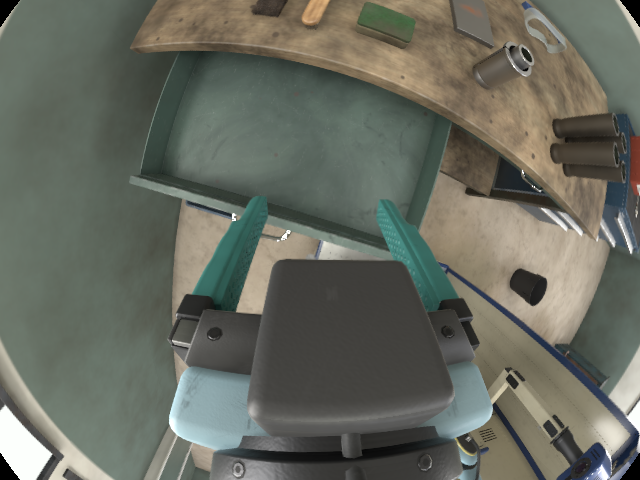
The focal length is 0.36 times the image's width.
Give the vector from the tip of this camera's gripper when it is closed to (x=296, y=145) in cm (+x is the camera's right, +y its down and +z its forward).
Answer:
(-5.4, -18.3, 31.0)

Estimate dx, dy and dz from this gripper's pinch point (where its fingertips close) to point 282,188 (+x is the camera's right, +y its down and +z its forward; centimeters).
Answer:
(-8.5, -9.0, 33.3)

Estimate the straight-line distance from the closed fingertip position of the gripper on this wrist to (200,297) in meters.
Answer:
0.112

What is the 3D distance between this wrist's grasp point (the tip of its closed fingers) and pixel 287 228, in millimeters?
250

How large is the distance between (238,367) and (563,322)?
3.680m

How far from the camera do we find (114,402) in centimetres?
67.1

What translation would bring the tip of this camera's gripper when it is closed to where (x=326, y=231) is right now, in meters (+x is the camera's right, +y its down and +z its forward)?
(0.010, 0.008, 0.251)

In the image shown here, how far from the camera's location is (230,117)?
45.5 cm

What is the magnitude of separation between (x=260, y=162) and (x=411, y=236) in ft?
1.448

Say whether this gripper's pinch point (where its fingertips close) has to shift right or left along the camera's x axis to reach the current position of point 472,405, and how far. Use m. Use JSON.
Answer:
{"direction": "right", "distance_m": 0.035}

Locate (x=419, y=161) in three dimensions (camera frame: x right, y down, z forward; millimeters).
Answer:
(234, -185, 490)

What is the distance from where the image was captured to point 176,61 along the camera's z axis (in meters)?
0.339

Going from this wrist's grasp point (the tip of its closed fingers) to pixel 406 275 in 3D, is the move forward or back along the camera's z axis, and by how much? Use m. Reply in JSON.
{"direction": "back", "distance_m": 0.120}

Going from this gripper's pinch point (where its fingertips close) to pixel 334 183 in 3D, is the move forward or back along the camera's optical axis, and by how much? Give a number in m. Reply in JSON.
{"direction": "forward", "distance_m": 0.333}

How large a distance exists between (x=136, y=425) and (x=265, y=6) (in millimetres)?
2121

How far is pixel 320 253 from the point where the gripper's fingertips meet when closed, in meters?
0.989

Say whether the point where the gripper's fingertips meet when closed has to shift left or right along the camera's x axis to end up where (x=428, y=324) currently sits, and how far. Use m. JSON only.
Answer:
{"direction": "right", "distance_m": 0.017}

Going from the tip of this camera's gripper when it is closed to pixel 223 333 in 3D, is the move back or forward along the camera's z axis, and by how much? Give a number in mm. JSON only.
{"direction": "back", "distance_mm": 110}

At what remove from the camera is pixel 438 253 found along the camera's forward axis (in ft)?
4.397

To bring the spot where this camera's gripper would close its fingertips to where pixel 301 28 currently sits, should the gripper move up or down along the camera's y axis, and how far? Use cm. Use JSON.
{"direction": "up", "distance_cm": 34.1}
